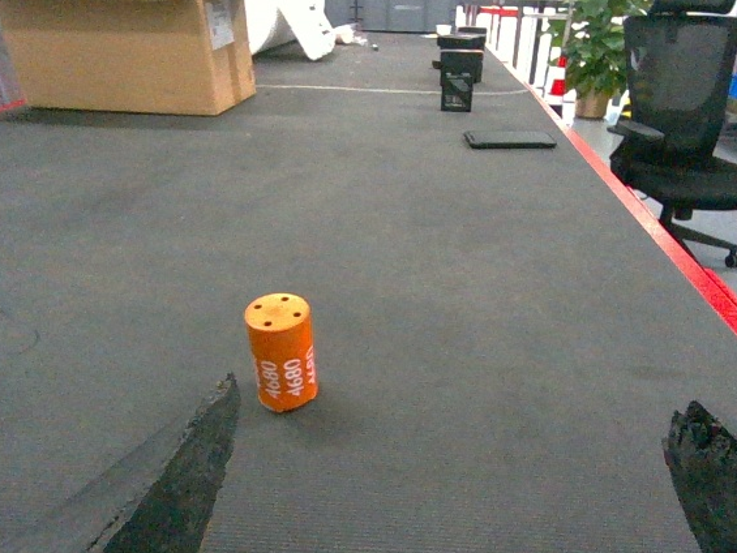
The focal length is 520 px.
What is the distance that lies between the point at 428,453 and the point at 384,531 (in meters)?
0.065

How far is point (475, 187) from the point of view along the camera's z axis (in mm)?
816

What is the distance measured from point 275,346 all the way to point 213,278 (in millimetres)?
239

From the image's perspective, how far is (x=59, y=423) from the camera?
1.269 ft

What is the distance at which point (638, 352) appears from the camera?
17.81 inches

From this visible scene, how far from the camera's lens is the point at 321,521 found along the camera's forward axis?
1.042 feet

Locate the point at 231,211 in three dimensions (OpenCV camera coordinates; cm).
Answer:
(-18.7, -8.8, 72.8)

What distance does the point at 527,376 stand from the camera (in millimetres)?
425

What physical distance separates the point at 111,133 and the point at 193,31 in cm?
26.5

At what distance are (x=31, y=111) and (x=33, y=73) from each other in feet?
0.271

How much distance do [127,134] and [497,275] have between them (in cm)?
82.7

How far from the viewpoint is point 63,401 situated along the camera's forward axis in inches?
16.02

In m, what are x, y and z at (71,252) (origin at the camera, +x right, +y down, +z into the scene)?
(-0.347, -0.028, 0.624)

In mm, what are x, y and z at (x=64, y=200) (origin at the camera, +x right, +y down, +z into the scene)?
(-433, -109, 764)

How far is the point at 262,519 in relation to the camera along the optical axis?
319 mm

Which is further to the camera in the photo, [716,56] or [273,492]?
[716,56]

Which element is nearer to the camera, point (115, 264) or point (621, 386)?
point (621, 386)

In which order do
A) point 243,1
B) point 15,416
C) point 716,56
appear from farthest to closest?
point 716,56 > point 243,1 > point 15,416

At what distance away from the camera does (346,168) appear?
88.5 centimetres

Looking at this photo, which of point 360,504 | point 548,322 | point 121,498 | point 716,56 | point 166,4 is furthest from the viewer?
point 716,56

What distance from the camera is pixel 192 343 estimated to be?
468mm

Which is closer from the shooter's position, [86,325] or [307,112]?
[86,325]

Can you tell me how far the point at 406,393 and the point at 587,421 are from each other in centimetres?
13.7
